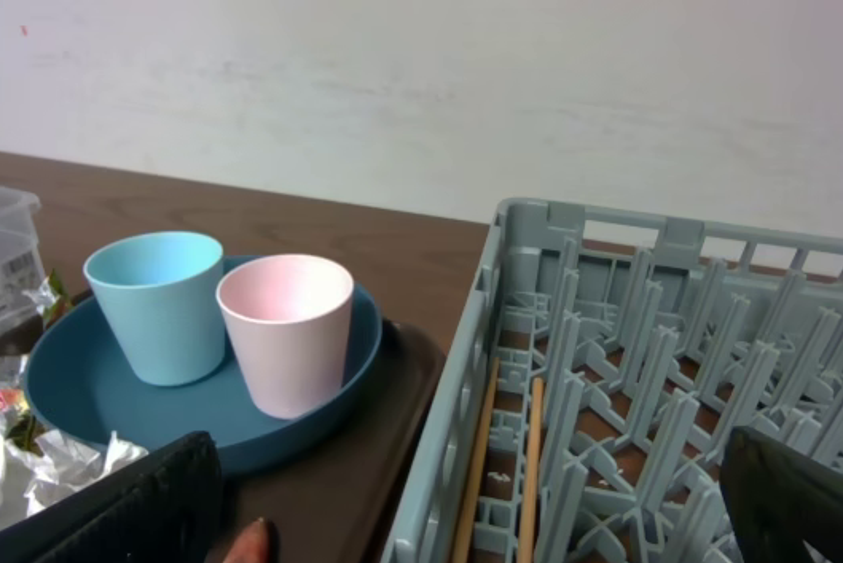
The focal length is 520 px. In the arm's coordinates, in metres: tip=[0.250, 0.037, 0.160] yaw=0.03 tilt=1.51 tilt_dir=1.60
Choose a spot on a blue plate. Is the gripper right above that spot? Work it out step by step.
Blue plate: at (90, 399)
Where the gripper would land: below the image
Gap right in the image ≈ -0.213 m
Gap up in the image ≈ 0.166 m
Image right, in the arm's axes = (cos(yaw), sin(yaw)) = (cos(0.03), sin(0.03)) = (1.000, 0.030)
Image up, in the arm's axes = (-sin(yaw), cos(yaw)) = (-0.030, 1.000)
Move = gap right * image right + gap up * image up = -0.213 * (1.000, 0.030) + 0.166 * (-0.030, 1.000) = (-0.218, 0.160) m
Goal = tip + move = (0.250, 0.037) + (-0.218, 0.160) = (0.032, 0.197) m
Distance to move = sqrt((-0.218)^2 + 0.160^2) = 0.270 m
Lined up (within 0.02 m)? 0.270 >= 0.02, so no
